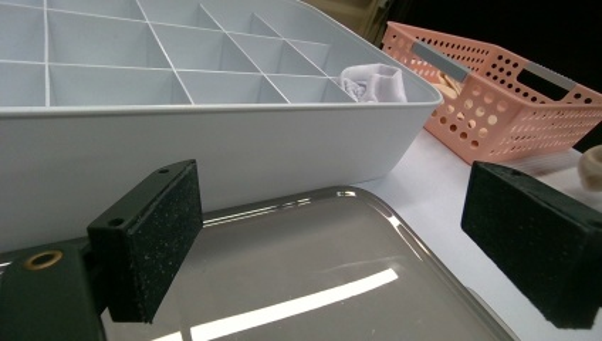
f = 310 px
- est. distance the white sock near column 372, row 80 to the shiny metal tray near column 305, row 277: 167 mm.
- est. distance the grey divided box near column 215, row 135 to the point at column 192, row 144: 10 mm.
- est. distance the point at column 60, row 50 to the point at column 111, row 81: 83 mm.
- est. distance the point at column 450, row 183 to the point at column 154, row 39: 281 mm.
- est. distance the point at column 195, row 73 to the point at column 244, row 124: 80 mm.
